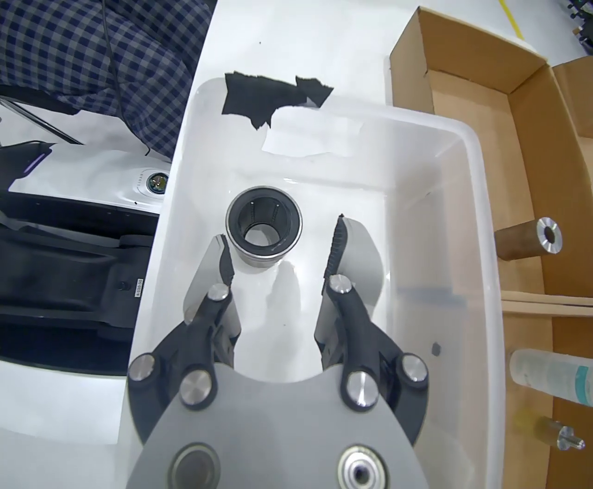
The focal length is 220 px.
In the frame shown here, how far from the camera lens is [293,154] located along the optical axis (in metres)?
0.197

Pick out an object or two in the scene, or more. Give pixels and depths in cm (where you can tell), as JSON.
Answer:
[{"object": "checked shirt", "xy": [105, 61], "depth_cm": 33.1}, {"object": "small metal stud", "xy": [562, 436]}, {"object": "white plastic bin", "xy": [467, 194], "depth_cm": 14.6}, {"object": "small white bottle", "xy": [552, 373]}, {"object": "black ring-shaped bearing", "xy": [265, 226]}, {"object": "metal cylinder", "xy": [528, 240]}]

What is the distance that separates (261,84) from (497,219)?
0.305 meters

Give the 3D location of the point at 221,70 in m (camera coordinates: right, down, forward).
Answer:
(-0.076, -0.200, 0.258)

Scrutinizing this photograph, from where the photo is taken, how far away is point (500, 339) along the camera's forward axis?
0.118m

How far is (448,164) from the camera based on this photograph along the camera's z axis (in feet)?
0.535

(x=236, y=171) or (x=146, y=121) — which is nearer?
(x=236, y=171)

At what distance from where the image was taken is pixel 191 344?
70mm

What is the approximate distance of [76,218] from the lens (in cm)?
47.8

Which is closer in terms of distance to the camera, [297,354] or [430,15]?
[297,354]

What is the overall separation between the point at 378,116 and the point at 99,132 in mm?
1098

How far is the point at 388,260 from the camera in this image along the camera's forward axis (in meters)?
0.224

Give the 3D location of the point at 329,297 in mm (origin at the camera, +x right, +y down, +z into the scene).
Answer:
(17, 24, 86)

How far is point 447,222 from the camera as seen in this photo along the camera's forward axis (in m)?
0.161

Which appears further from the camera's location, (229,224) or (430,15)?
(430,15)

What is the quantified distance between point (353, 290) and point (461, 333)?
0.110 metres

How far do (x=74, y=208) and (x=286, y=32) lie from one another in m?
0.516

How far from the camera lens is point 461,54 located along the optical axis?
26.5cm
